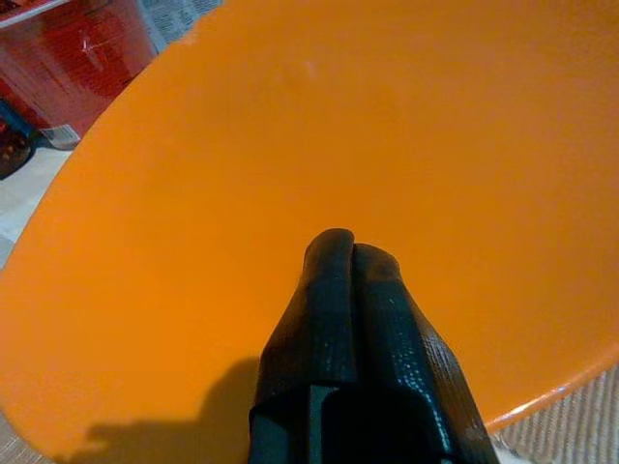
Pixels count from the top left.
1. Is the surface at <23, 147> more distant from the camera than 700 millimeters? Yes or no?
no
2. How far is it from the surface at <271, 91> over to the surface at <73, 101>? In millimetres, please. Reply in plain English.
Estimated: 196 millimeters.
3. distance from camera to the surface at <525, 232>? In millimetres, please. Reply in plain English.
107 millimeters.
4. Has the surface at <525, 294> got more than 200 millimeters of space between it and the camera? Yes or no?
no
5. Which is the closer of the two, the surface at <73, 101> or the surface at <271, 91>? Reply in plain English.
The surface at <271, 91> is nearer.
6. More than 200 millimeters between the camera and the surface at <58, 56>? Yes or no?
yes
